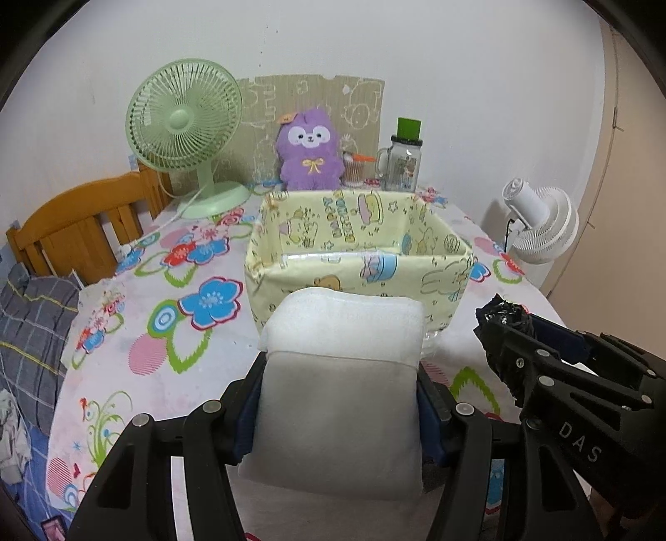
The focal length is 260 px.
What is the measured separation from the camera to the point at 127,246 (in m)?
0.356

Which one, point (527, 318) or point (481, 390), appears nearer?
point (527, 318)

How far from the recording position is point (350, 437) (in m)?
0.076

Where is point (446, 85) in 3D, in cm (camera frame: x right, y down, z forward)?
(30.0, -55.4, 47.6)

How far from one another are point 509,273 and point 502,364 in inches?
12.32

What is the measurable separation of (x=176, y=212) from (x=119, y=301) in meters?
0.287

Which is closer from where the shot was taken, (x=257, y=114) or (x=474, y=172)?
(x=257, y=114)

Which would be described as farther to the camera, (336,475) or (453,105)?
(453,105)

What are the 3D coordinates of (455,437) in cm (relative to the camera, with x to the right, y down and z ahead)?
(3.6, 4.5, 6.2)

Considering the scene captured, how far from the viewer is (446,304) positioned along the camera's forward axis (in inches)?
9.16

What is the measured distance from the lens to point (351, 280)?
0.622 feet

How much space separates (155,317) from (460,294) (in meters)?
0.347

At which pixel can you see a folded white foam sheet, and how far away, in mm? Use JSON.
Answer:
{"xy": [339, 375], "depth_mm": 89}

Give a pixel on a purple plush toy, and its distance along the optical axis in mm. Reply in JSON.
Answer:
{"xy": [310, 152], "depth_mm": 475}

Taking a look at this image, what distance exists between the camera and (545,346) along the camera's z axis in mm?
94

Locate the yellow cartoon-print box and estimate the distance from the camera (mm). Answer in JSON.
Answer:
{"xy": [358, 246], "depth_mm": 341}

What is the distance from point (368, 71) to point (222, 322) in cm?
63.0

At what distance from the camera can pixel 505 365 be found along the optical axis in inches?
4.75

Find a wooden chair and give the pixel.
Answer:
[79, 225]

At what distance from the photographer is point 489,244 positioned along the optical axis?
1.386 feet

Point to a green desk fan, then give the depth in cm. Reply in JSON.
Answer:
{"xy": [187, 129], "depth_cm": 30.3}

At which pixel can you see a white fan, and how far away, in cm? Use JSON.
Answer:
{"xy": [541, 225], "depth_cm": 57.9}

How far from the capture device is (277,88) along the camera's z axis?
449 millimetres
